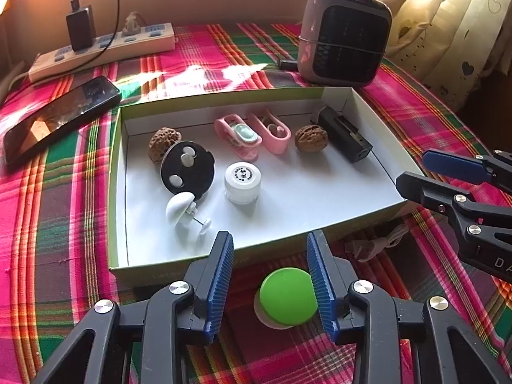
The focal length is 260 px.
For the phone to get to the black block seen at 345,135, it must be dragged across the image to the right.
The white knob, when compared with the black block seen at 345,135 in the photo, sits on the left.
In distance from the camera, the black disc compared with the grey heater is closer.
direction to move the grey heater to reach the phone, left or right: left
